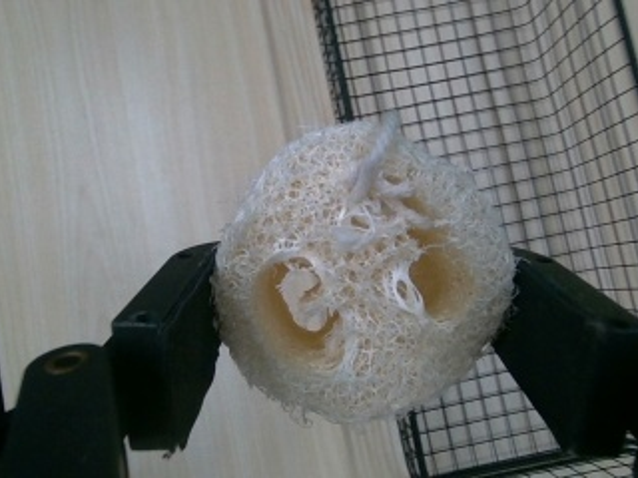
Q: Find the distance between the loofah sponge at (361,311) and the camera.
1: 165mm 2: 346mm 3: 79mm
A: 3
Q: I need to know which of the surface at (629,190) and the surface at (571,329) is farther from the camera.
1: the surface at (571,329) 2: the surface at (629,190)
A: 2
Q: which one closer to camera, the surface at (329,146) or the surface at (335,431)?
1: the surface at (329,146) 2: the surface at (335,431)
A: 1
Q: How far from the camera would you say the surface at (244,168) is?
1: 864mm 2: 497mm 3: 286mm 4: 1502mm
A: 3
